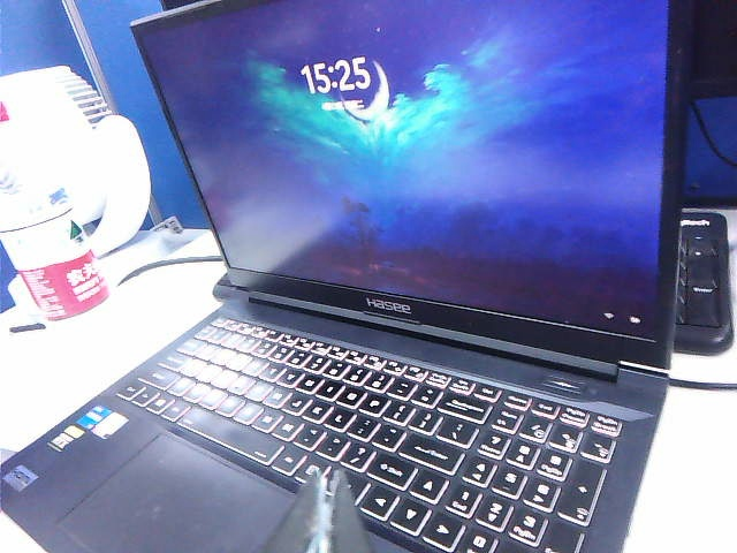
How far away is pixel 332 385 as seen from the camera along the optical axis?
0.34 metres

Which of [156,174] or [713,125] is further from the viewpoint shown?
[156,174]

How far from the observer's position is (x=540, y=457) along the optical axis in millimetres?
265

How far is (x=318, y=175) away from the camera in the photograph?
0.35 meters

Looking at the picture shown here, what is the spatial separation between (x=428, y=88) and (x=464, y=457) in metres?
0.19

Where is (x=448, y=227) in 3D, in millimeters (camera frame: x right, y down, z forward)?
(43, -28, 310)

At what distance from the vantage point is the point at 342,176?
33.5 centimetres

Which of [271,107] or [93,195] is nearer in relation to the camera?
[271,107]

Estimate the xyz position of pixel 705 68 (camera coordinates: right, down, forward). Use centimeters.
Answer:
(22.0, -13.7, 34.9)

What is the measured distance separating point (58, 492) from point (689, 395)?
1.227 ft

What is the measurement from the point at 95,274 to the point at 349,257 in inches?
10.60

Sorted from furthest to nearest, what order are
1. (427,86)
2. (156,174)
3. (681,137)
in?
(156,174), (427,86), (681,137)

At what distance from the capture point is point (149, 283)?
595 mm

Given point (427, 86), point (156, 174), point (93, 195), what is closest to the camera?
point (427, 86)

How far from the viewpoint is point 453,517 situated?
0.797 feet

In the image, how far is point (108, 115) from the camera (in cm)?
65.4

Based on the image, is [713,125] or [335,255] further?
[713,125]

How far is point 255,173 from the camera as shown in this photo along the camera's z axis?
0.38 metres

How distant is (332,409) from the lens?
32.3cm

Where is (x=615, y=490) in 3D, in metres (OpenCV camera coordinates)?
(0.110, 0.099, 0.241)

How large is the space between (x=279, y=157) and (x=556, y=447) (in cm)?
24.7

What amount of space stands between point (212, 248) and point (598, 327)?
0.47m

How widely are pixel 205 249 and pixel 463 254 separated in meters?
0.41
